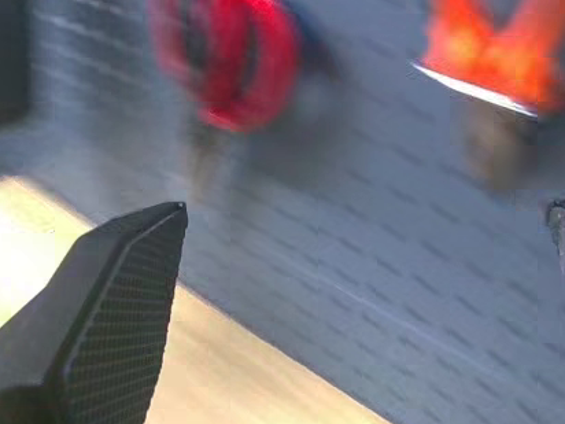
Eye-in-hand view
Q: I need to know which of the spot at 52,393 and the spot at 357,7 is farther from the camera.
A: The spot at 357,7.
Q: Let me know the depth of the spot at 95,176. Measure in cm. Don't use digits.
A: Forty-seven centimetres.
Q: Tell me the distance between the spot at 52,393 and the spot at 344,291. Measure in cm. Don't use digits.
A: Twenty-eight centimetres.
